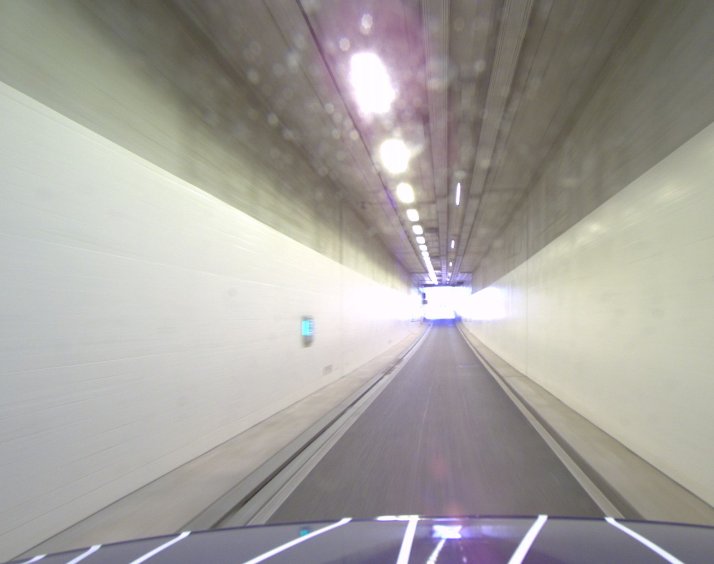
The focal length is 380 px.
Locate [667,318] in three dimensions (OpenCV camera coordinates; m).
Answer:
(2.84, 0.32, 3.10)

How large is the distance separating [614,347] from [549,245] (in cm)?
348

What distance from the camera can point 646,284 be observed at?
3.50 metres

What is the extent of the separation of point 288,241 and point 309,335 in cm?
194

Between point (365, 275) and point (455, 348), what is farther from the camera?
point (455, 348)

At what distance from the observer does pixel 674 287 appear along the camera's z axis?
3.02 m

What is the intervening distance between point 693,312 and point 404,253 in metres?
16.9

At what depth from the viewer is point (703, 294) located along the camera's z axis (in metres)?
2.66

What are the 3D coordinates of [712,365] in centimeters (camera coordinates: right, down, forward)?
(270, 61, 248)

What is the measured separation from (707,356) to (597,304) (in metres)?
2.22

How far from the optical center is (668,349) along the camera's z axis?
305cm

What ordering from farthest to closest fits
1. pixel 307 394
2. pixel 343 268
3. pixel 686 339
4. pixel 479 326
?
pixel 479 326 → pixel 343 268 → pixel 307 394 → pixel 686 339

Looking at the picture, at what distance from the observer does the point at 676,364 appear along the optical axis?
2917 millimetres

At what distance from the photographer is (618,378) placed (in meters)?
3.97

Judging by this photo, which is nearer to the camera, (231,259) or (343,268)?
(231,259)

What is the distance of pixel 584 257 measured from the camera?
5.25 m

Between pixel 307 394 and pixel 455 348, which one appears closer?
pixel 307 394

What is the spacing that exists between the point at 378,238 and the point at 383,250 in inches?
53.1

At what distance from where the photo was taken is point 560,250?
21.2 ft

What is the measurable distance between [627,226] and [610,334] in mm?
1304

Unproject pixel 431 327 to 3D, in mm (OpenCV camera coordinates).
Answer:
(7573, 4612, 37609)

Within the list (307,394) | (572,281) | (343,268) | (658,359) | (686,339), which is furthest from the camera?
(343,268)

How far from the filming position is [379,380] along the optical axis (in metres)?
10.4
